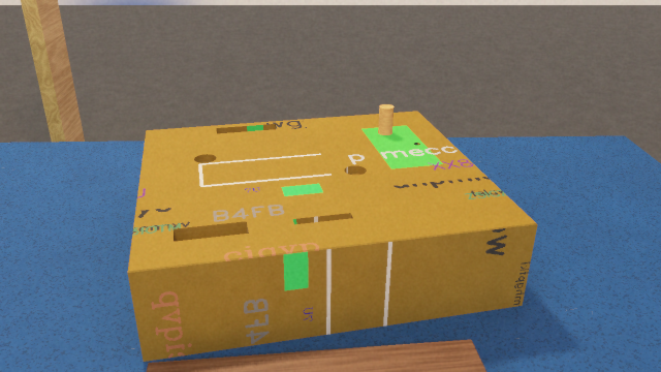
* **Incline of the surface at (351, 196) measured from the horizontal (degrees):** 0°
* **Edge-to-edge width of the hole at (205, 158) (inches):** 0.5in
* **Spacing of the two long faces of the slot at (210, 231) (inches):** 0.4in
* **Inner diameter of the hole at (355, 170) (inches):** 0.5in
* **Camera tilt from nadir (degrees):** 63°
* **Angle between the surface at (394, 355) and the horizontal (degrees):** 0°
